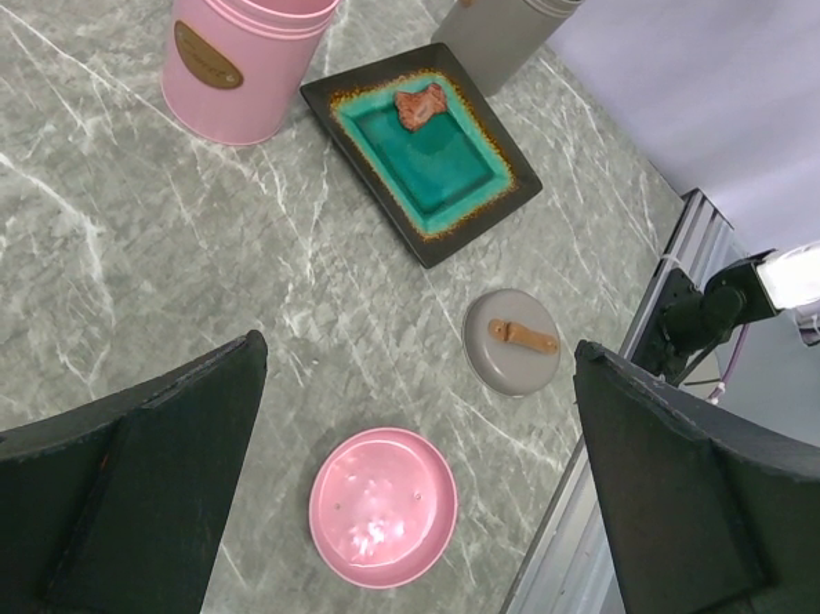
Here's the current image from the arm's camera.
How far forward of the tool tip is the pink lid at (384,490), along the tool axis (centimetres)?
6.3cm
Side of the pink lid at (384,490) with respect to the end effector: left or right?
Left
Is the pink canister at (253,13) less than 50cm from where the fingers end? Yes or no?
Yes
